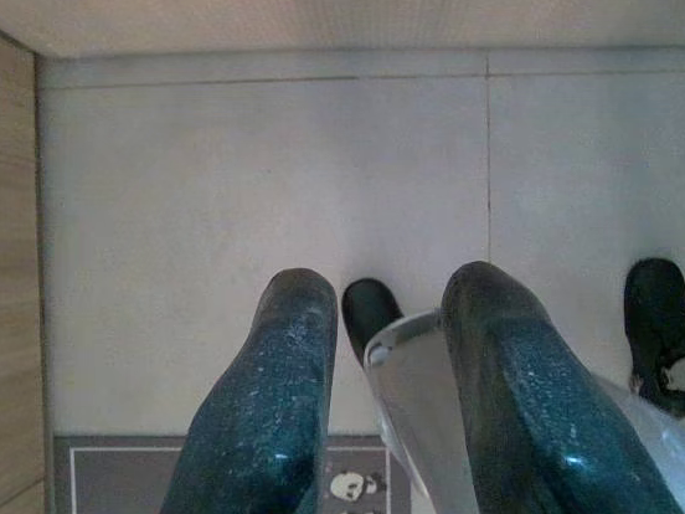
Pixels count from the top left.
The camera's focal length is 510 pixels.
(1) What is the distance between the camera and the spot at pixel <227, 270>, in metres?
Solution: The depth is 0.644 metres.
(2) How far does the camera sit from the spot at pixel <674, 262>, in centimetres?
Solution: I'd estimate 60.6 centimetres.
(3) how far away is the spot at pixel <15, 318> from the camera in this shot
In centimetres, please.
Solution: 58.4 centimetres from the camera.
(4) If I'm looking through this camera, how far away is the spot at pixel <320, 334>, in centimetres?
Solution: Somewhere near 7.5 centimetres.
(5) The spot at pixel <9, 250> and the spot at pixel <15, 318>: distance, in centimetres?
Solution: About 8.1 centimetres apart.
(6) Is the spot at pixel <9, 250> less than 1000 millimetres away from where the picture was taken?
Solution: Yes.
